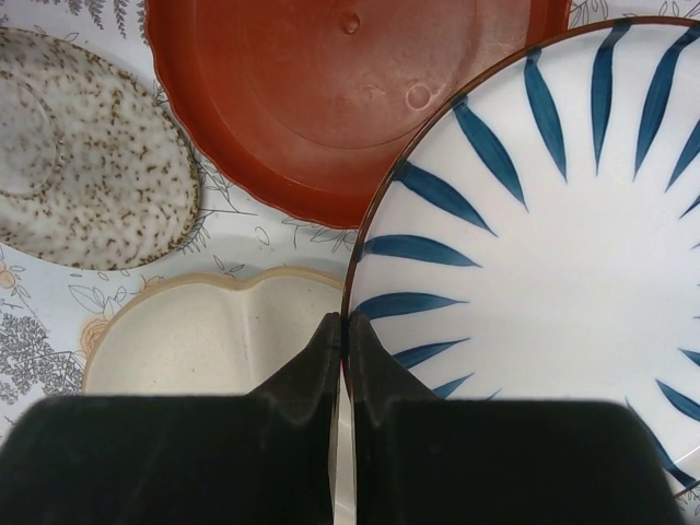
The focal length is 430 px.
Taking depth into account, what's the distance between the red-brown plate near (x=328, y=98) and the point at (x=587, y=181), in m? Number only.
0.114
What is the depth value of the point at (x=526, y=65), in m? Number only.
0.134
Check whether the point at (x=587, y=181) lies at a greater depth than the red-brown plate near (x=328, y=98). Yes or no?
no
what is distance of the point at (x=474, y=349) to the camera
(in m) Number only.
0.163
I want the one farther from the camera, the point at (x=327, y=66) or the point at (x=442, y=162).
point at (x=327, y=66)
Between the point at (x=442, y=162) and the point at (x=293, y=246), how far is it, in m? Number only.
0.102
